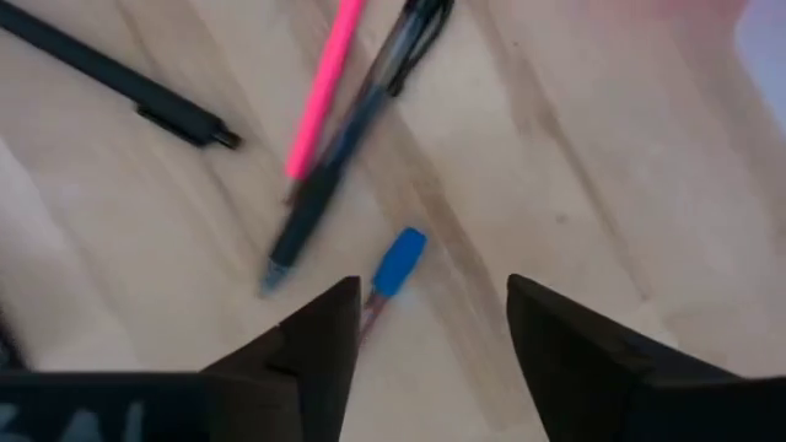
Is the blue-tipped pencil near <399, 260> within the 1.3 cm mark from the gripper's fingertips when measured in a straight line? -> no
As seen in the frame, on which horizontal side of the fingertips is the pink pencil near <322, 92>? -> left
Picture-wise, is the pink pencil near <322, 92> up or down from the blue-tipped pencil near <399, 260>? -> up
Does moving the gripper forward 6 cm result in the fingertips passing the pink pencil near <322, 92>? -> yes
